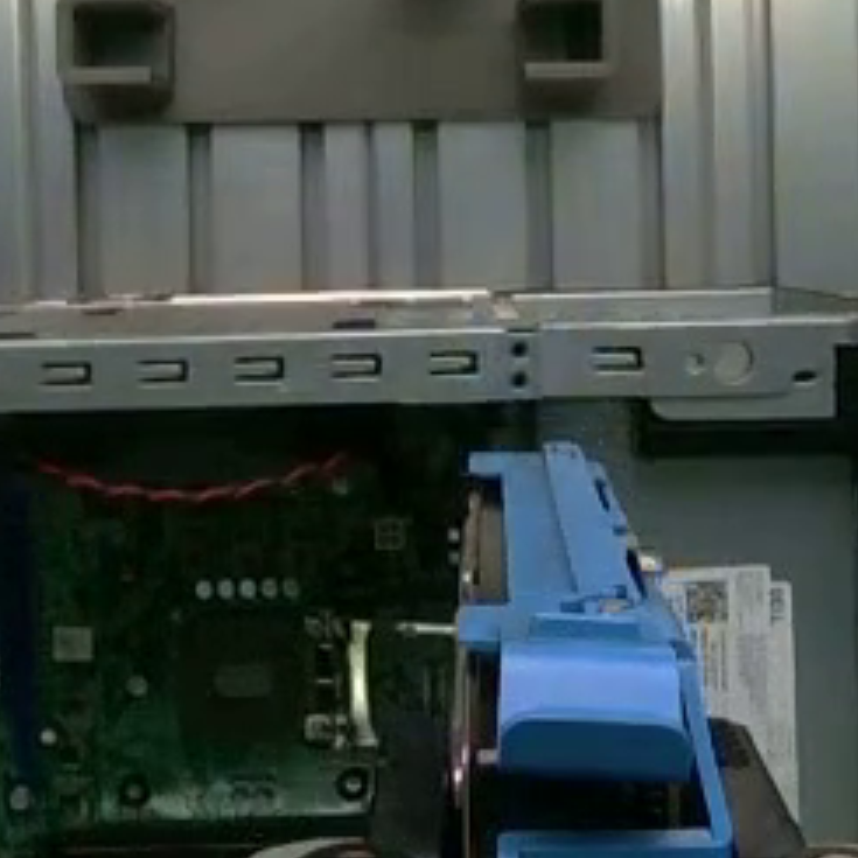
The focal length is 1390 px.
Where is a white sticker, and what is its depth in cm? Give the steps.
Position in the image: (733, 607)
Edges: (718, 568), (797, 778)
Span in the image = sqrt((797 - 718)^2 + (778 - 568)^2) = 224 px
Real span: about 5.4 cm
Depth = focal length * real span / span in the image = 1390 * 5.4 / 224 = 33.5 cm
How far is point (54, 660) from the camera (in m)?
0.468
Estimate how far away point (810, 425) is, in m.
0.330
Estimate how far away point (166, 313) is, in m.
0.413
